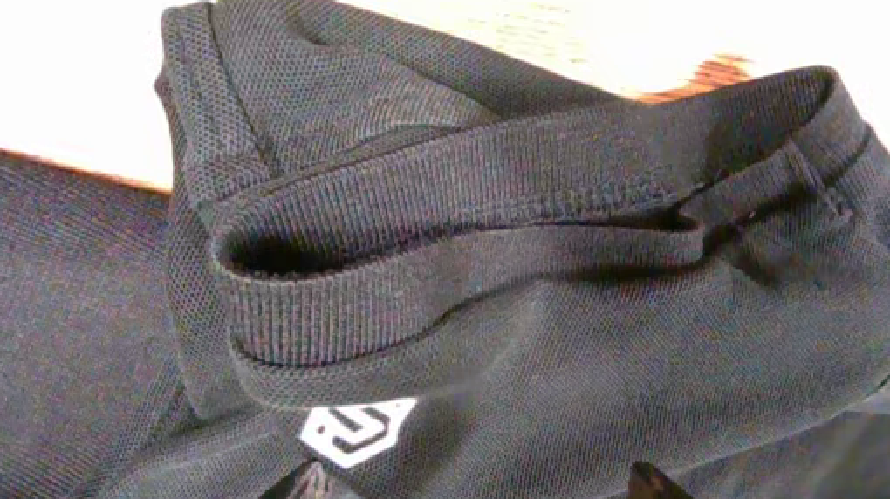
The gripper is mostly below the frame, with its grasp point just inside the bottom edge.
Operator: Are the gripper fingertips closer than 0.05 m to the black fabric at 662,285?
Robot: no
